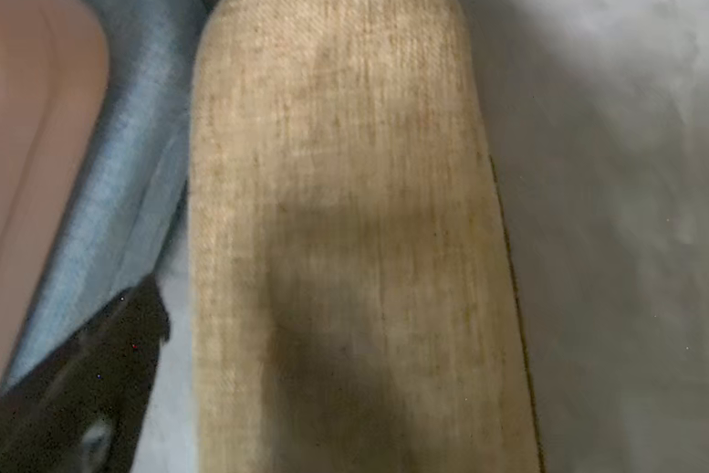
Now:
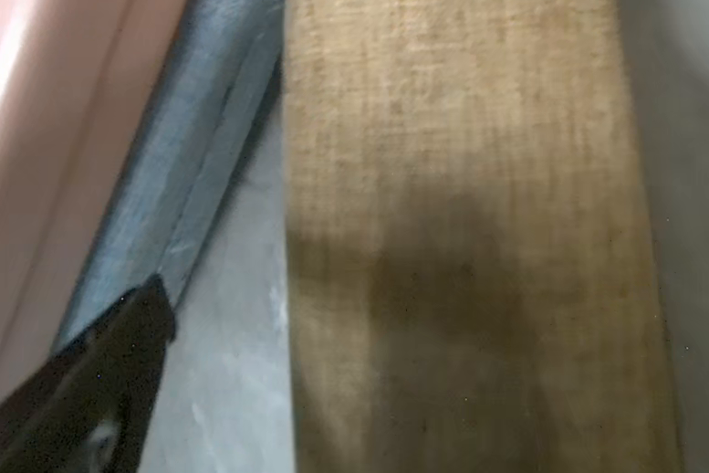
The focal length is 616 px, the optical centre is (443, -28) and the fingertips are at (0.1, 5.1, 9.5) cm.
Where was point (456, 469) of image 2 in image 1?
out of view
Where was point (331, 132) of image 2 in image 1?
[228, 232]
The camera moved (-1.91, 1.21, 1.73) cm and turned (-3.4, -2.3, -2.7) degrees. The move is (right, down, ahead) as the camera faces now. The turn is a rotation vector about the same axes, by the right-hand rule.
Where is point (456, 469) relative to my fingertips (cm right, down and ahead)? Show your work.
Same point in image 1: out of view, so can't triangulate
Depth ≈ 8.9 cm
Right of the camera ≈ 0.2 cm
Down from the camera ≈ 6.7 cm
From the fingertips = (right, down, depth) - fingertips = (0.2, 6.7, 8.9) - (0.1, 5.1, 9.5) = (0.1, 1.6, -0.6) cm
Is that point where the fingertips would close? maybe
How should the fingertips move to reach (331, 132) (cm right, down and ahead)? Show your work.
Same point in image 1: (228, 232)
Lens distortion: small
Without the rotation = (228, 232) rotated by (3.4, 2.3, 2.7) degrees = (249, 177)
Shift in x = 249 - 331 = -82 px
Pixels from centre = 249 - 443 = -194 px
Depth = (focal length * move right - pixels from centre * move ahead) / shift = (616 * (-1.91) - (-194) * 1.73) / (-82) = (-1176.56 - (-335.62)) / (-82) = -840.94 / (-82) = 10.3 cm
Right of the camera ≈ -1.9 cm
Down from the camera ≈ 2.5 cm
From the fingertips = (right, down, depth) - fingertips = (-1.9, 2.5, 10.3) - (0.1, 5.1, 9.5) = (-2.0, -2.6, 0.8) cm
Is that point where the fingertips would close? no
